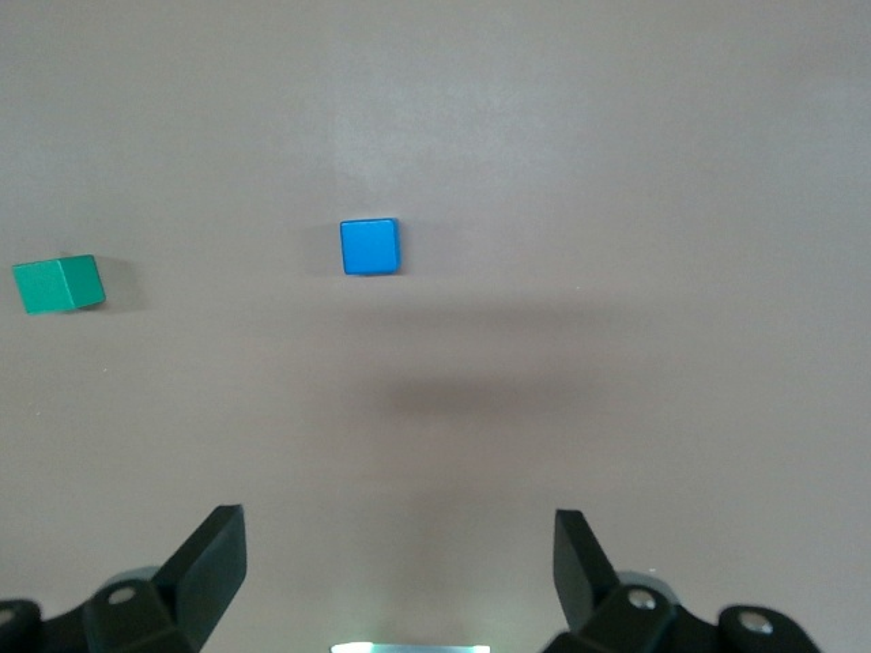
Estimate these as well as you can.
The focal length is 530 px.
I need the width of the blue block at pixel x=370, y=241.
Around 5.5 cm.
distance from camera to the blue block at pixel x=370, y=241?
Around 49.0 cm.
